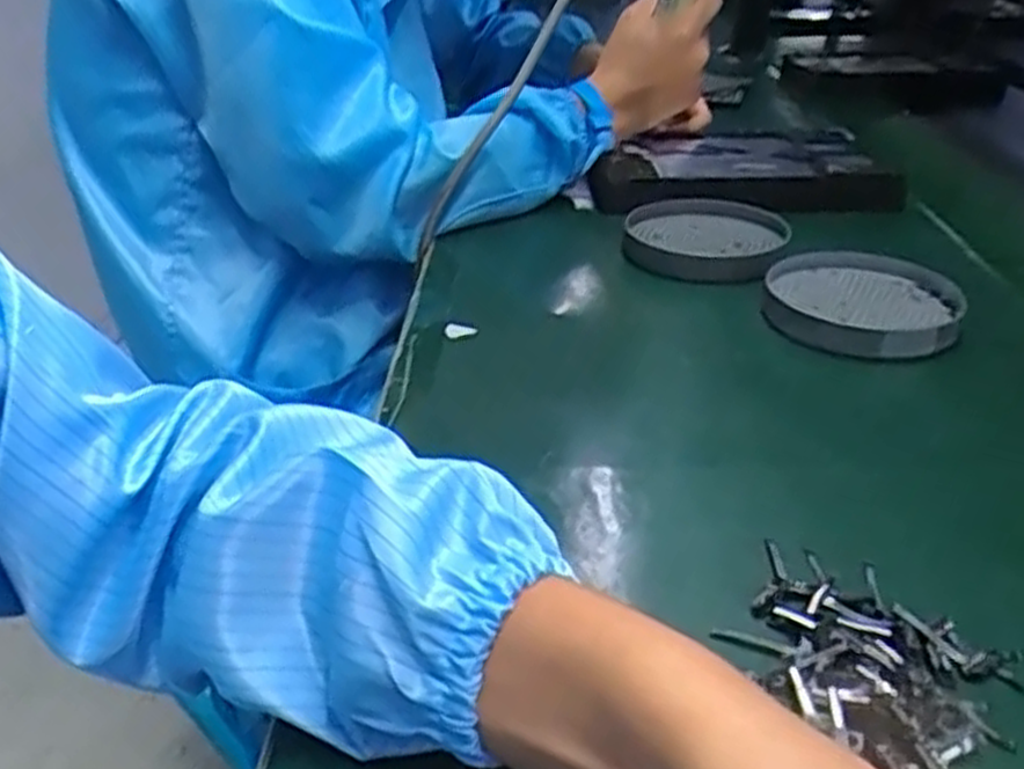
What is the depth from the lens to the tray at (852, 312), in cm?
56.9
